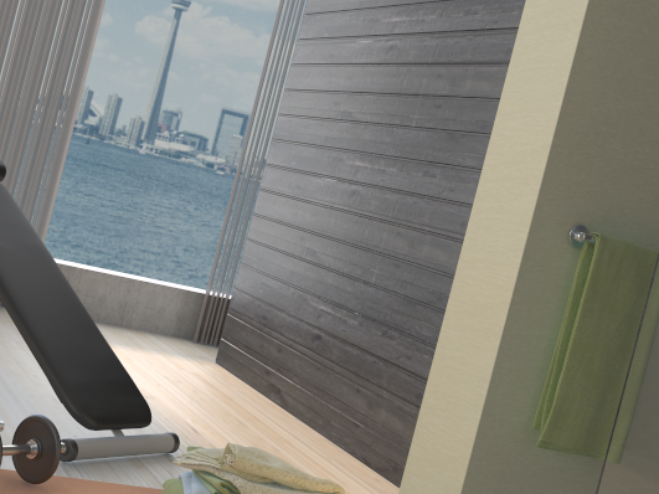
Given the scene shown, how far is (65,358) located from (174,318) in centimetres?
256

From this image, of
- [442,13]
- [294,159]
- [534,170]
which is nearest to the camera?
[534,170]

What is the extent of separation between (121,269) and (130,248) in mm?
749

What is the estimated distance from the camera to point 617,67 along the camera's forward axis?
86.5 inches

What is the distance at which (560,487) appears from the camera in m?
2.29

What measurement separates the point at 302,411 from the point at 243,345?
27.8 inches

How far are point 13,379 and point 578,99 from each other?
2.51 meters

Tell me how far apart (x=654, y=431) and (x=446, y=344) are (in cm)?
57

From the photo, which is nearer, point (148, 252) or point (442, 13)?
point (442, 13)

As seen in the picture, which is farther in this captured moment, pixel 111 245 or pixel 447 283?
pixel 111 245

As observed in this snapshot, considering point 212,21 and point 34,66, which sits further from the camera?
point 212,21

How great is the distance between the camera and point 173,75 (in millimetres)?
34655

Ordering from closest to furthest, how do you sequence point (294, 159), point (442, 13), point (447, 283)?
point (447, 283)
point (442, 13)
point (294, 159)

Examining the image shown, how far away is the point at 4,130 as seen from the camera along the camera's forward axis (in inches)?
207

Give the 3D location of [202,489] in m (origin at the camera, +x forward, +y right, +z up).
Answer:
(2.82, -0.32, -0.62)

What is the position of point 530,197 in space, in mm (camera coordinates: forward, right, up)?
(2173, 388, 96)

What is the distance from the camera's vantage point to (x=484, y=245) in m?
2.27

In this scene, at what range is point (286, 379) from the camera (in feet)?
15.6

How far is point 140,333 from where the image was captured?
5718 millimetres

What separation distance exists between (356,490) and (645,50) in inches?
77.4

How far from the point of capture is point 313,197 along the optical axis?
16.0ft

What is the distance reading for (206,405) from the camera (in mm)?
4385

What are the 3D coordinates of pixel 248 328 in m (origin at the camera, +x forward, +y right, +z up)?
(5.19, -0.38, -0.38)
